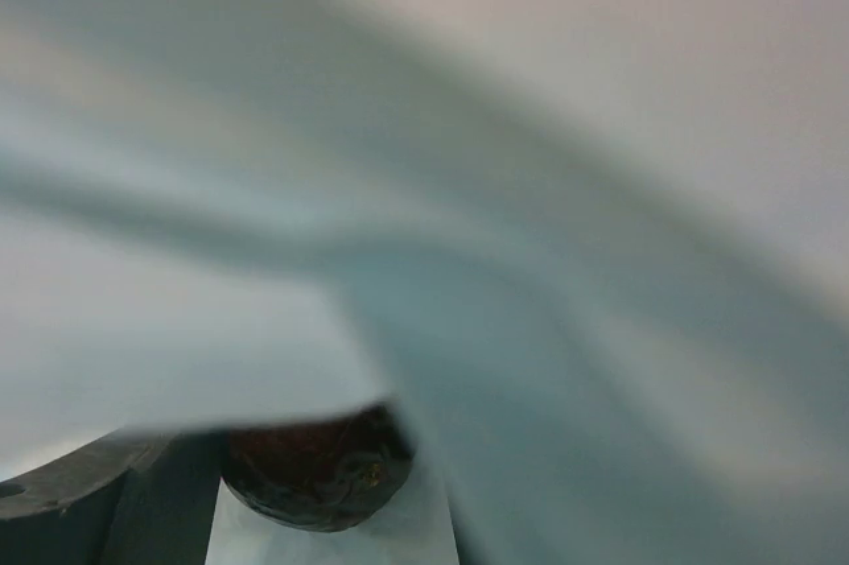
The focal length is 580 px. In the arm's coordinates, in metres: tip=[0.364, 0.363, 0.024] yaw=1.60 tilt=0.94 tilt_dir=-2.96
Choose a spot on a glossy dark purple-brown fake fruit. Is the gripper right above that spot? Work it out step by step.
Glossy dark purple-brown fake fruit: pixel (320, 471)
Where the gripper would land: (340, 383)
Offset right in the picture ≈ 0.002 m
Offset up in the picture ≈ -0.018 m
Picture right, in the arm's axes = (cos(yaw), sin(yaw)) = (cos(1.60), sin(1.60)) = (-0.029, 1.000)
Picture up, in the arm's axes = (-sin(yaw), cos(yaw)) = (-1.000, -0.029)
Move = offset right · picture right + offset up · picture up = 0.002 · (-0.029, 1.000) + (-0.018) · (-1.000, -0.029) = (0.018, 0.003) m
Target = tip + move = (0.364, 0.363) + (0.018, 0.003) = (0.382, 0.366) m
Length of the move = √(0.018² + 0.003²) = 0.018 m
Lined up (within 0.02 m)? 0.018 < 0.02, so yes
